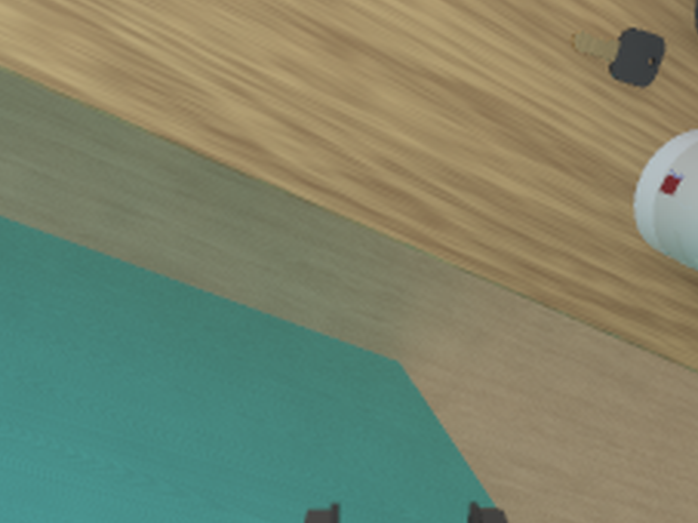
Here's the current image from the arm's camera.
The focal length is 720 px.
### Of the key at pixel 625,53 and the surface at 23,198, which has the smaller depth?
The key at pixel 625,53.

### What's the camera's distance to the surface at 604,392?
Approx. 131.9 cm.

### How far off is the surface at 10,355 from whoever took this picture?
Approx. 66.5 cm.

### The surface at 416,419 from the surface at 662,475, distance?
Approx. 71.3 cm.

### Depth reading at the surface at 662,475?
Approx. 142.3 cm.

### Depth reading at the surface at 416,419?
Approx. 98.7 cm.

